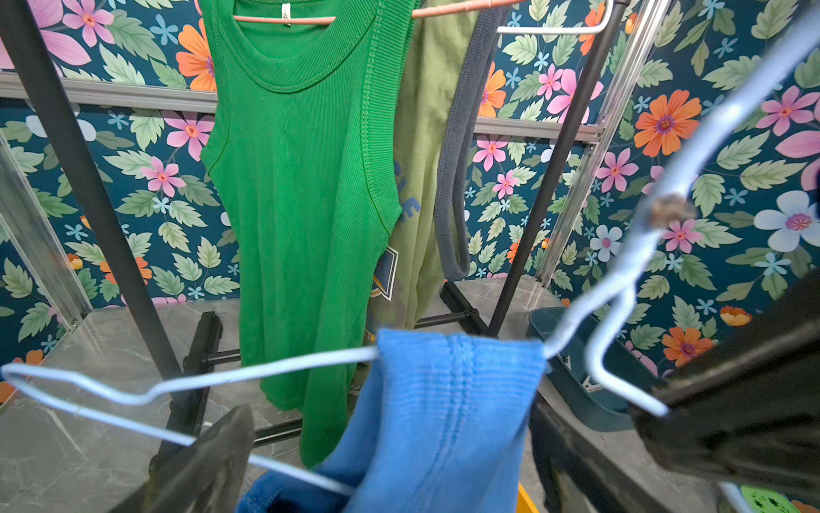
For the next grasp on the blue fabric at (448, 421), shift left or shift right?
right
